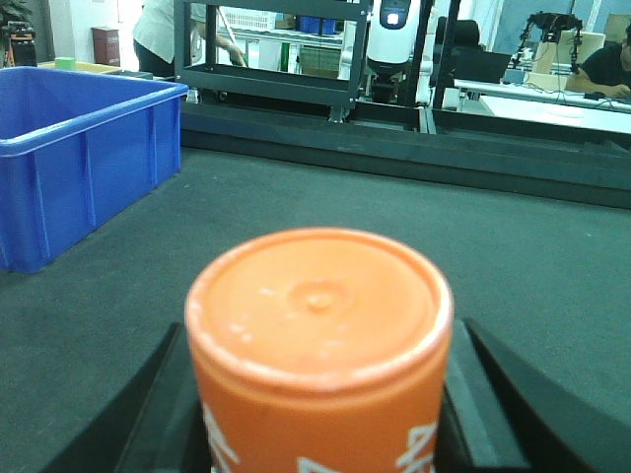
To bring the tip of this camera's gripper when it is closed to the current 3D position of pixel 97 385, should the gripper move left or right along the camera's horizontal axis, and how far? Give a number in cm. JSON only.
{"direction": "left", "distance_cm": 20.1}

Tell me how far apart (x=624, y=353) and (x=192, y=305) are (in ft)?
2.095

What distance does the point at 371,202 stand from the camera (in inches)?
36.85

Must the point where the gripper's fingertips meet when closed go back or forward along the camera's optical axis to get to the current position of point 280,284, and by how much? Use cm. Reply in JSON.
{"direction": "back", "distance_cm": 3.5}

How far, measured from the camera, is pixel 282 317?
0.078m

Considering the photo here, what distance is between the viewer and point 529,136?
1619mm

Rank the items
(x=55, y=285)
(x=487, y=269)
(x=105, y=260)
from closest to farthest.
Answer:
1. (x=55, y=285)
2. (x=105, y=260)
3. (x=487, y=269)

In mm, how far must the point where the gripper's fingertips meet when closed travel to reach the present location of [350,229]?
698

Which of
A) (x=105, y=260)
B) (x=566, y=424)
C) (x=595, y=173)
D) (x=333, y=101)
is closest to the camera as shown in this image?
(x=566, y=424)

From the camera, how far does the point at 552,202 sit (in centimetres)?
102.0

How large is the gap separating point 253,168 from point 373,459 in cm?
100.2

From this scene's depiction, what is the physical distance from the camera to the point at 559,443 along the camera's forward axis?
2.58 inches

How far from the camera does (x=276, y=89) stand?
1749 mm

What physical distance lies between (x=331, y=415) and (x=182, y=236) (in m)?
0.703

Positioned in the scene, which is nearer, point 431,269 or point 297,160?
point 431,269

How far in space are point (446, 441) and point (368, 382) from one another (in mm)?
21

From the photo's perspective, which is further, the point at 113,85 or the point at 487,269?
the point at 113,85

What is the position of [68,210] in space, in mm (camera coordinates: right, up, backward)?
(-325, 12, -649)

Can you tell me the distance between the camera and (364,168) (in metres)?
1.091

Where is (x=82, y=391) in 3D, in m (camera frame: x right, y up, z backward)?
(-0.211, -0.157, -0.446)

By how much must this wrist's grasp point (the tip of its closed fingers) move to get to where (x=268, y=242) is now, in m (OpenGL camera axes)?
(-0.009, 0.025, 0.025)

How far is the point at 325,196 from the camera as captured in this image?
0.941m

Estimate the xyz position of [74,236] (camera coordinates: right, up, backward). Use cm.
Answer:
(-32.9, -2.3, -67.3)

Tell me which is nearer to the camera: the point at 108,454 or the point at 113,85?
the point at 108,454

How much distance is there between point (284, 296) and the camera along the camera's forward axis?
8.3 cm

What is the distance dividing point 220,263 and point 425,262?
38 millimetres

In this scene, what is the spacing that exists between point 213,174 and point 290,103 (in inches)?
36.80
